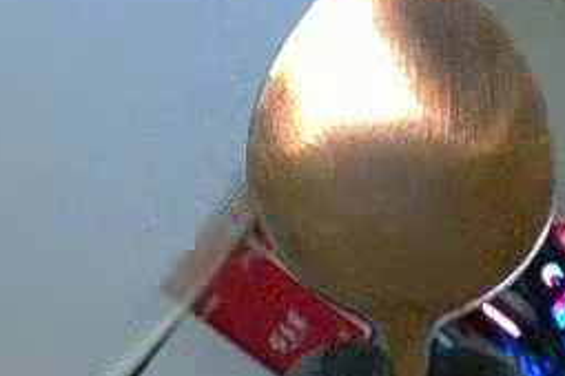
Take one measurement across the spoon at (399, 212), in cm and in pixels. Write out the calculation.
Actual span ≈ 3.8 cm
Endpoints: (297, 274), (546, 125)
Apparent span = sqrt((546 - 297)^2 + (274 - 125)^2) = 290 px
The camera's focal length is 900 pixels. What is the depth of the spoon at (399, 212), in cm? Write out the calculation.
Distance = focal length * actual span / apparent span = 900 * 3.8 / 290 = 11.8 cm
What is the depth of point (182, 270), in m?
0.262
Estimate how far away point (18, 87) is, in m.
0.247
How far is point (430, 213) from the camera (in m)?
0.113
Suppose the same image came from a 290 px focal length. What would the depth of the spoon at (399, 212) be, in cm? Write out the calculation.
Distance = focal length * actual span / apparent span = 290 * 3.8 / 290 = 3.8 cm
